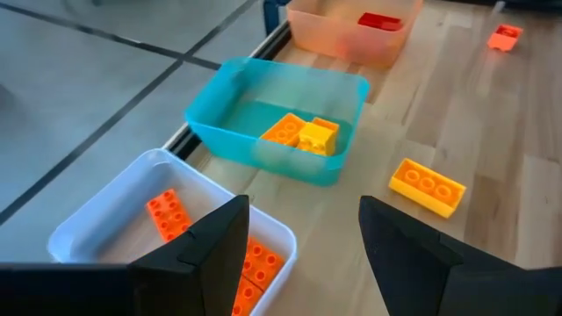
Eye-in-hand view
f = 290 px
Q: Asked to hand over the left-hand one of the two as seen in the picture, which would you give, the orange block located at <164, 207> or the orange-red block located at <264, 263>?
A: the orange block
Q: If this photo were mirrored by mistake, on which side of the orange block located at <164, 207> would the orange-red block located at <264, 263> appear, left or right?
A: left
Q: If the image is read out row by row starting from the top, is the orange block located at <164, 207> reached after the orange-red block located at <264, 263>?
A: no
